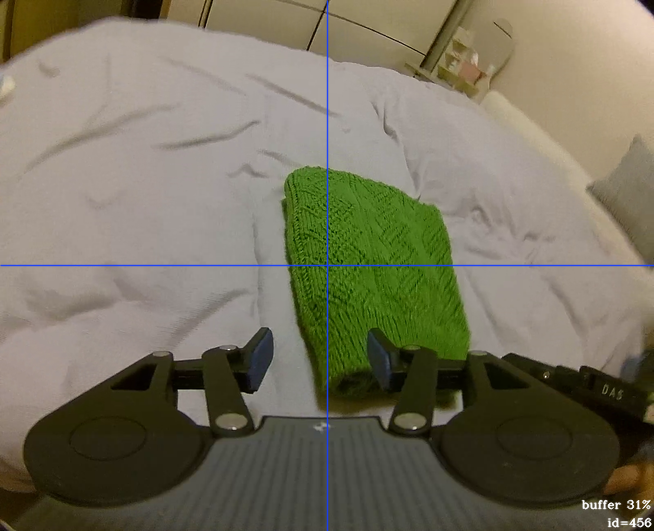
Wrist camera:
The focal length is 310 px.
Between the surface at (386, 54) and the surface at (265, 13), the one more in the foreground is the surface at (265, 13).
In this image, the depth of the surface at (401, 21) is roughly 5.6 ft.
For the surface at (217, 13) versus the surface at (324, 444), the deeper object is the surface at (217, 13).
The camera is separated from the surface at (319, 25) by 5.5 ft.
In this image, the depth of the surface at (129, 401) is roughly 0.2 ft.
